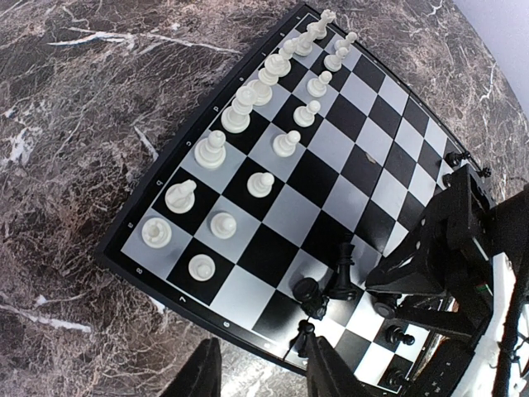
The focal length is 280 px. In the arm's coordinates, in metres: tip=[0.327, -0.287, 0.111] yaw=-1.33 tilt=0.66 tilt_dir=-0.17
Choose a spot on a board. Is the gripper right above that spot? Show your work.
Board: pixel (329, 142)
Where the gripper would land: (224, 308)
Error right in the image: about 0.078 m
Error up in the image: about 0.115 m
Image right, in the arm's axes = (cos(yaw), sin(yaw)) = (cos(-1.33), sin(-1.33)) = (0.238, -0.971)
Image up, in the arm's axes = (-sin(yaw), cos(yaw)) = (0.971, 0.238)
Move = error right * image right + error up * image up = 0.078 * (0.238, -0.971) + 0.115 * (0.971, 0.238) = (0.130, -0.048) m
New position = tip + move = (0.327, -0.287) + (0.130, -0.048) = (0.457, -0.335) m
Distance to move = sqrt(0.130^2 + (-0.048)^2) = 0.139 m
Lined up (within 0.02 m)? 0.139 >= 0.02, so no
